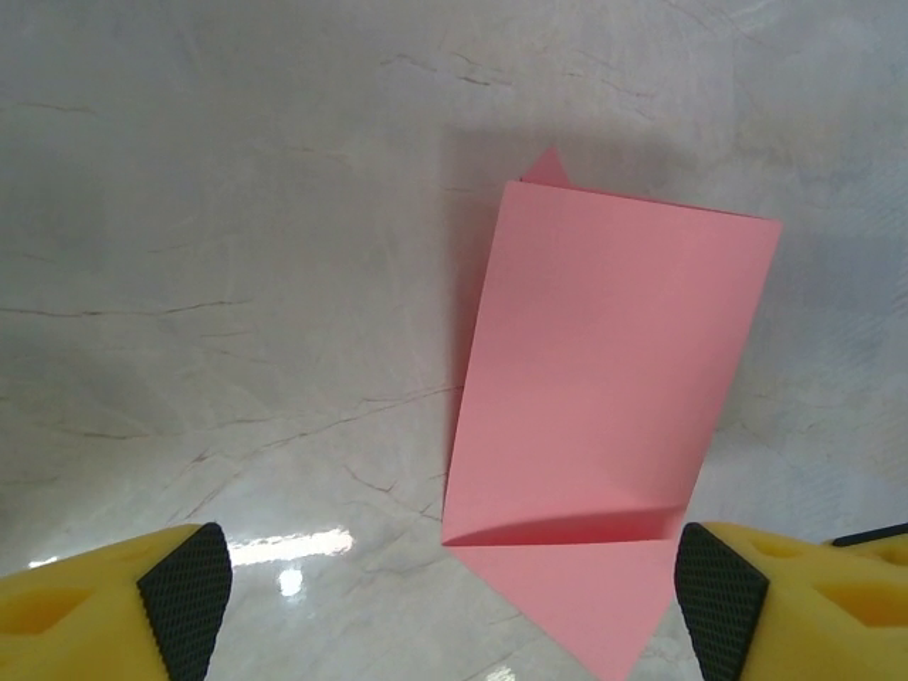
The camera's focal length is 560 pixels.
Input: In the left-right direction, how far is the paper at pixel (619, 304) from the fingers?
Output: right 4.9 cm
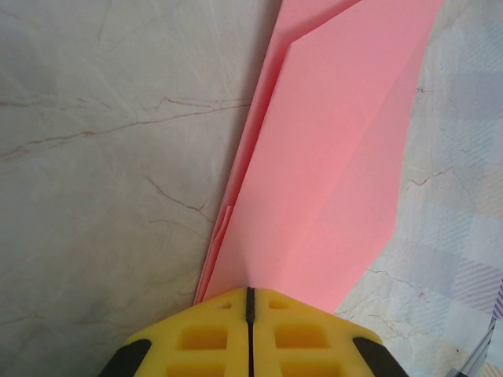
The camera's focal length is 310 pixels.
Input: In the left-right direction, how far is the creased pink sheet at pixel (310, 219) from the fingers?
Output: right 2.1 cm
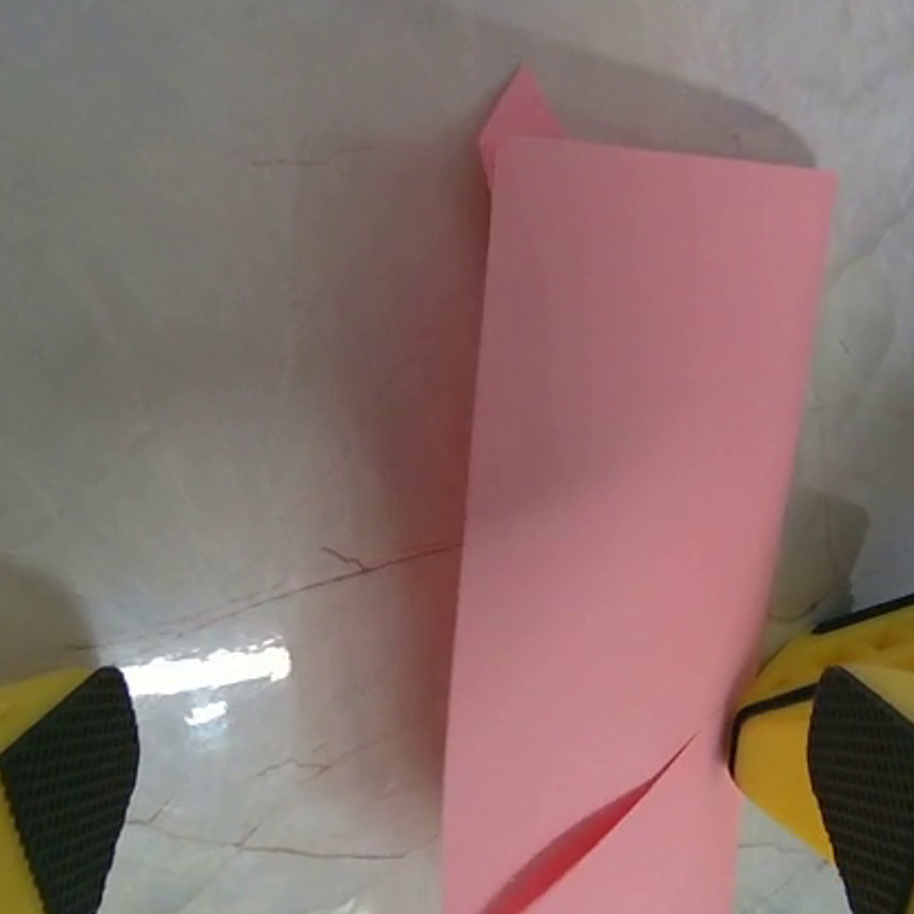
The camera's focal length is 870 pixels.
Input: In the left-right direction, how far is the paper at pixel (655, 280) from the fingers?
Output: right 3.0 cm
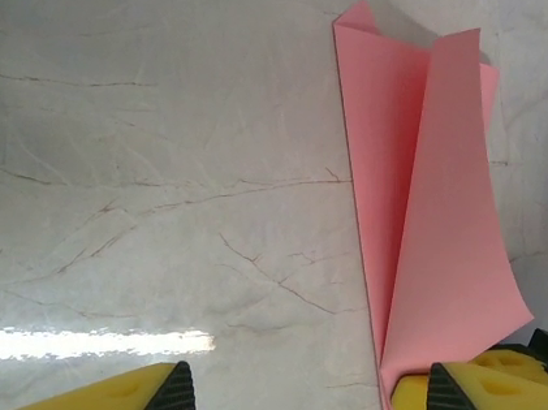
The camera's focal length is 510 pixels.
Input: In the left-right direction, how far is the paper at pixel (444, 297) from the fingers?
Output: right 5.1 cm
